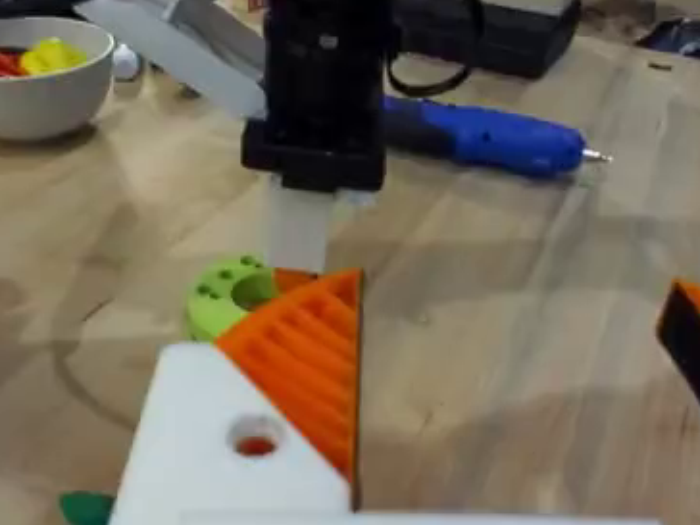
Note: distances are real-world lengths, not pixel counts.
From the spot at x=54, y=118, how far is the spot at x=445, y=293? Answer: approximately 35.3 centimetres
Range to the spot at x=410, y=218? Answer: approximately 53.1 centimetres
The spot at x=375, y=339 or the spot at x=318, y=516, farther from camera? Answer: the spot at x=375, y=339
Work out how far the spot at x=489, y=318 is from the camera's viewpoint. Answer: approximately 44.1 centimetres
